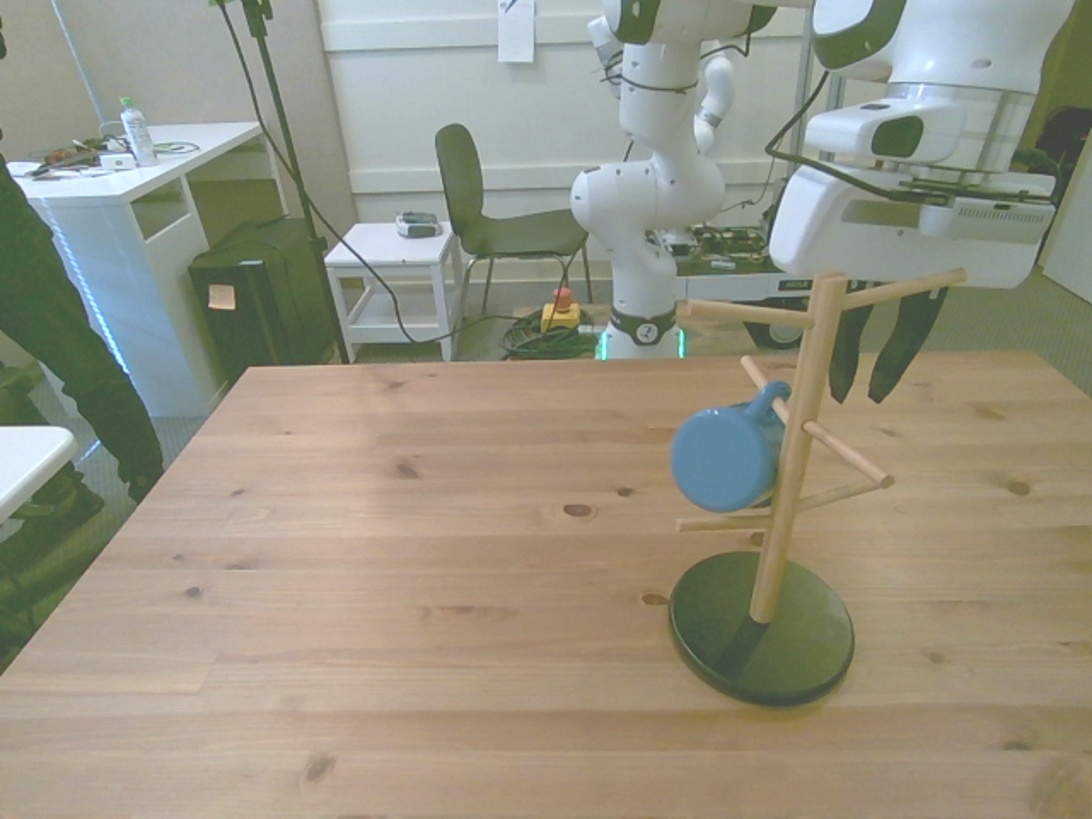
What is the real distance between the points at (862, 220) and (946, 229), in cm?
6.6
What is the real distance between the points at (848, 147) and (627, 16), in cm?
47.6
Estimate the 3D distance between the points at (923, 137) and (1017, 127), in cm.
5.8
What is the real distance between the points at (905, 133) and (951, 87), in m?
0.04
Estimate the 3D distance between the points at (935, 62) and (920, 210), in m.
0.09
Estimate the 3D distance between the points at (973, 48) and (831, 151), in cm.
9.0
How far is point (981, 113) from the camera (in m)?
0.41
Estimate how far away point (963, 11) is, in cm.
39.5
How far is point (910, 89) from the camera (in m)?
0.42
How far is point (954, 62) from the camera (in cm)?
40.4
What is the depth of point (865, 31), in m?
0.45
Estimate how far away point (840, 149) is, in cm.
42.7
